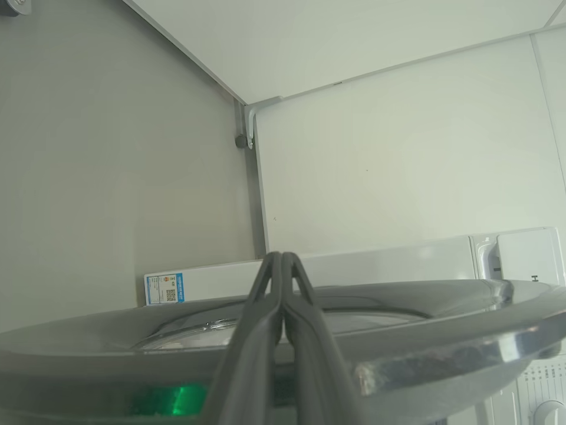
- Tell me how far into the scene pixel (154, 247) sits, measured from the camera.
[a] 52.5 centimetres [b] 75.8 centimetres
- b
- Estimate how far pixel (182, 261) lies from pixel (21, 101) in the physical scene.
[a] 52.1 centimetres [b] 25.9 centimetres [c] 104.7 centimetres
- a
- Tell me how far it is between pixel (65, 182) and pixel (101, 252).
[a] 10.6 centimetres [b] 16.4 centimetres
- b
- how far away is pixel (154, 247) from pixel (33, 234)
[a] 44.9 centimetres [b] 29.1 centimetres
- b
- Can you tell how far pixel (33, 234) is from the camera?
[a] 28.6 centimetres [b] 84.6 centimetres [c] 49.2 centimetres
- c
